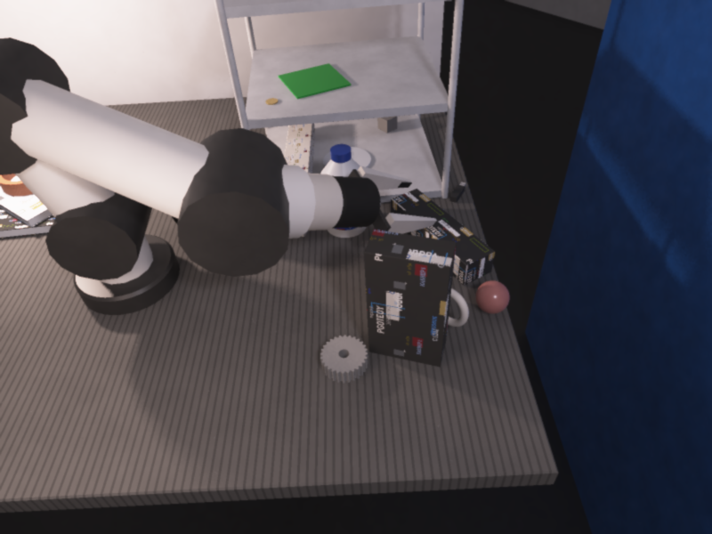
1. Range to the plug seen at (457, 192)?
88.6 cm
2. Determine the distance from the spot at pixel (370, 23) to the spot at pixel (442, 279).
79.0 cm
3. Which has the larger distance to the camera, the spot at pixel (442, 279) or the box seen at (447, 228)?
The box seen at (447, 228)
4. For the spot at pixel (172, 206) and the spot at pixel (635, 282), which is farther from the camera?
The spot at pixel (635, 282)
